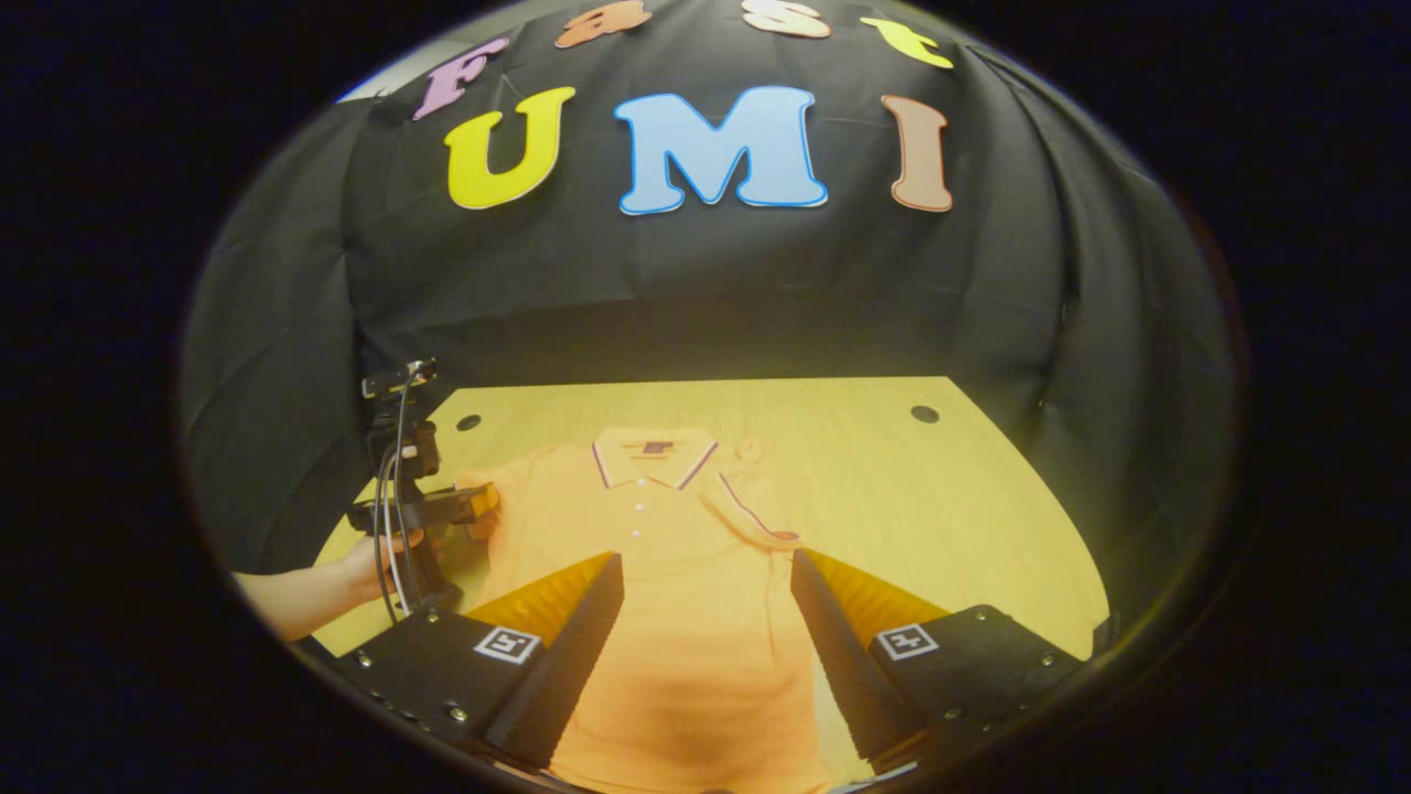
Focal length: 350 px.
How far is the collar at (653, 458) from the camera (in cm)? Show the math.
Physical span ≈ 15.7 cm
Edge pixels: (595, 458), (707, 458)
Span in pixels = 707 − 595 = 112 px
Distance = focal length × physical span / span in pixels = 350 × 15.7 / 112 = 49.1 cm
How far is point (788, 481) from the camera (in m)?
0.438
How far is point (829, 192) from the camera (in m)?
0.470
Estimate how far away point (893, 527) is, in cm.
35.5
